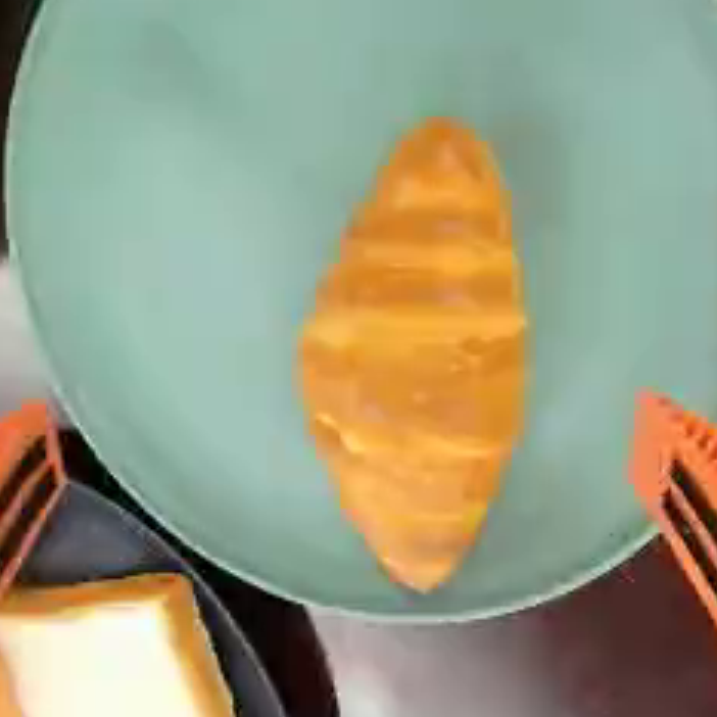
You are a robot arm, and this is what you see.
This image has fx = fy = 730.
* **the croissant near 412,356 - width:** 62 mm
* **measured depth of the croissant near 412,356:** 193 mm
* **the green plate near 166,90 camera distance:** 242 mm
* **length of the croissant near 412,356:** 134 mm
